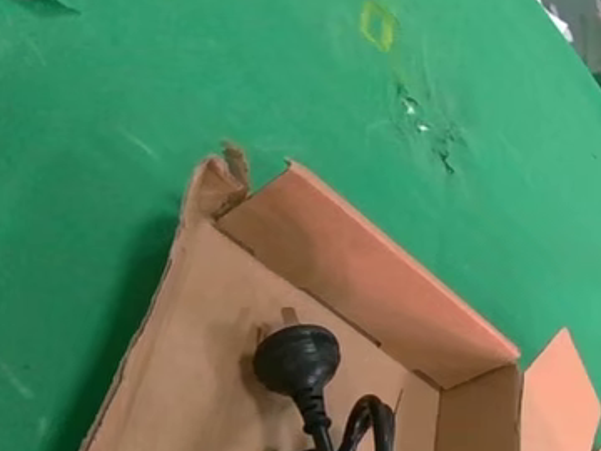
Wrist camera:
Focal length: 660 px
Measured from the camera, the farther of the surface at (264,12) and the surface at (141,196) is the surface at (264,12).
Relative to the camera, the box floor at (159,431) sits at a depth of 245 millimetres.
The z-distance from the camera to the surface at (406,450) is 332 millimetres.
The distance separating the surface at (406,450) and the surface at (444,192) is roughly 190 millimetres.
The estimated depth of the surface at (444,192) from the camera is 453 millimetres.
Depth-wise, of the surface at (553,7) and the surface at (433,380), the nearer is the surface at (433,380).
